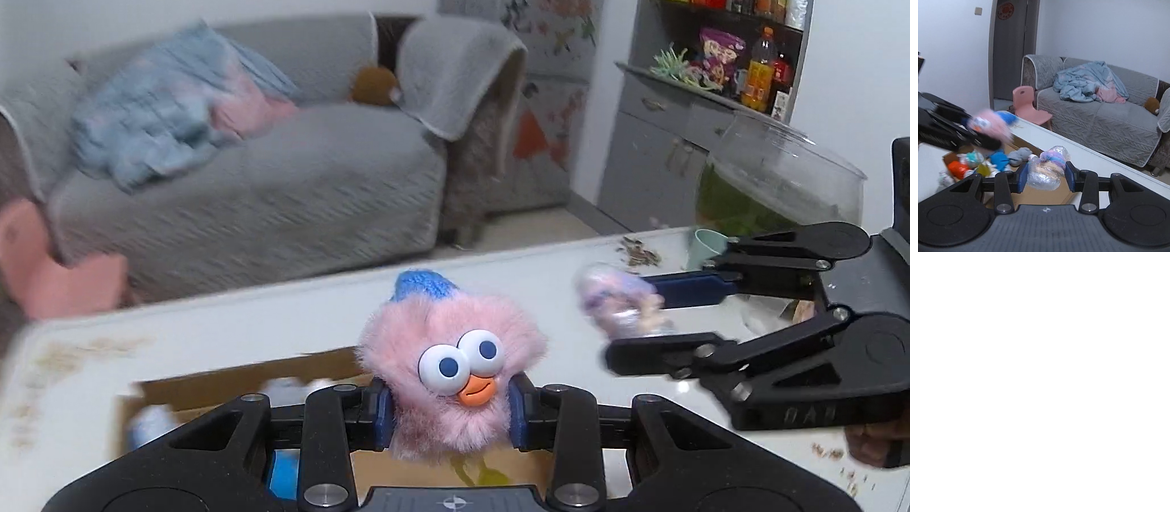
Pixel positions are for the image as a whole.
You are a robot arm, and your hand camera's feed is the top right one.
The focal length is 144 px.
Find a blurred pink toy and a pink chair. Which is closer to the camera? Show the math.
Blurred pink toy: at (992, 126), depth ≈ 17.6 cm
Pink chair: at (1027, 104), depth ≈ 133.0 cm
Depths: 17.6 < 133.0
Closer to the camera: blurred pink toy
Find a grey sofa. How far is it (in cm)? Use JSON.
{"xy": [1105, 119], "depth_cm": 105.5}
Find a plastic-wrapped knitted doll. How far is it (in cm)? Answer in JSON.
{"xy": [1047, 171], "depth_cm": 12.9}
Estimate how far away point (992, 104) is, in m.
1.61
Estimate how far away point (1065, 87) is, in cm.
125.7
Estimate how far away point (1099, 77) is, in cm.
133.3
